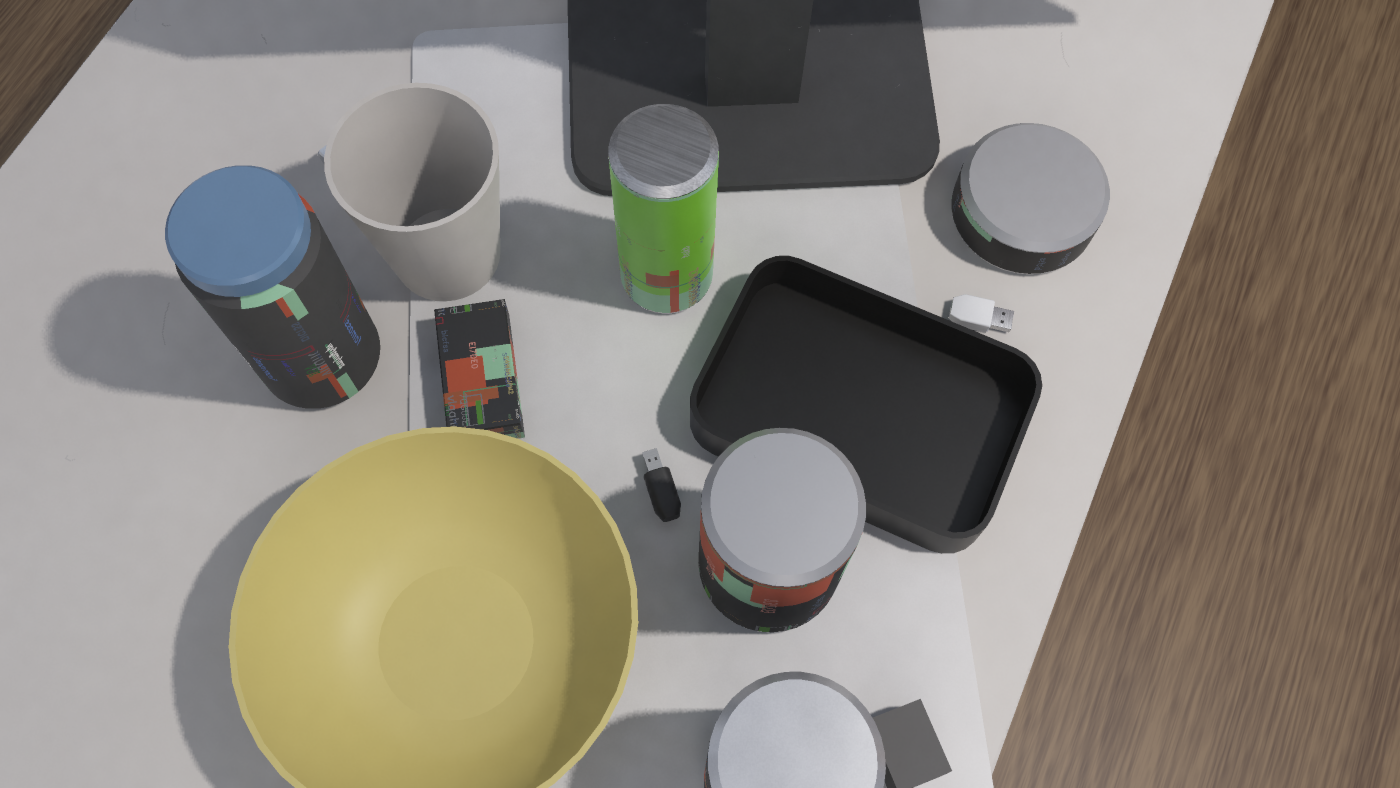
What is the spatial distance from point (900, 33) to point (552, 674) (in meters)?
0.439

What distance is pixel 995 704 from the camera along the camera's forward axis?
0.639 meters

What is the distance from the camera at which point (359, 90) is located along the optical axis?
772 millimetres

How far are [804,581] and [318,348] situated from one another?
27.0 cm

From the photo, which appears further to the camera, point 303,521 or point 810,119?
point 810,119

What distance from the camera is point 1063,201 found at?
70.9 cm

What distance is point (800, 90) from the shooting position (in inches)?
30.01

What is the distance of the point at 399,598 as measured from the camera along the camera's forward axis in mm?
649

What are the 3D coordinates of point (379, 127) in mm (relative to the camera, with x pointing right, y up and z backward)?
(-168, 140, -662)

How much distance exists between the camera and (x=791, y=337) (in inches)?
27.90

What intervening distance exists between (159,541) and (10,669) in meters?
0.093

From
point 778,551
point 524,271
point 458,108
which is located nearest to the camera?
point 778,551

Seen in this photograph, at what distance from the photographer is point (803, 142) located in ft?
2.456

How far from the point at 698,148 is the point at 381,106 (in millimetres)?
175

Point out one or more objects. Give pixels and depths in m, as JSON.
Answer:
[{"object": "bowl", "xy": [434, 618], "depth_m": 0.646}, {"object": "can", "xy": [1029, 198], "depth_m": 0.710}]

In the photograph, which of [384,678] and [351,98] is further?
[351,98]

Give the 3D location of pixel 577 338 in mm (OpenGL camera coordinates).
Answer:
(-69, 31, -710)

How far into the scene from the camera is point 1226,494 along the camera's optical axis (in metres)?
1.379
